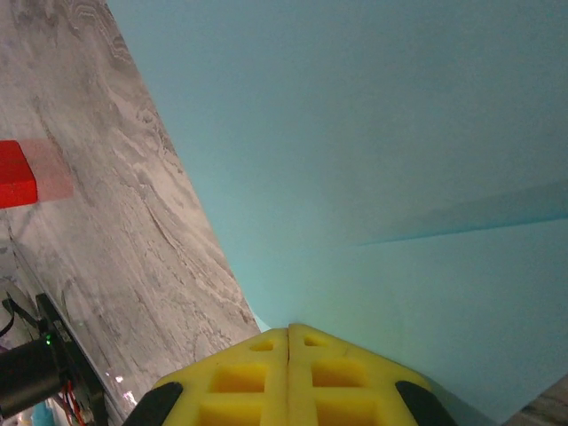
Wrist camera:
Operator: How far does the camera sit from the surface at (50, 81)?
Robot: 21.1 centimetres
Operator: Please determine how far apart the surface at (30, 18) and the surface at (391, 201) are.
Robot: 25.6 centimetres
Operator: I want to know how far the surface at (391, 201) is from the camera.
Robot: 6.5 centimetres
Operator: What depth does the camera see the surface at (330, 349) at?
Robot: 7.7 centimetres
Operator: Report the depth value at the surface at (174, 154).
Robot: 12.1 centimetres
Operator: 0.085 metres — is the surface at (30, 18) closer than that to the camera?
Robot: no
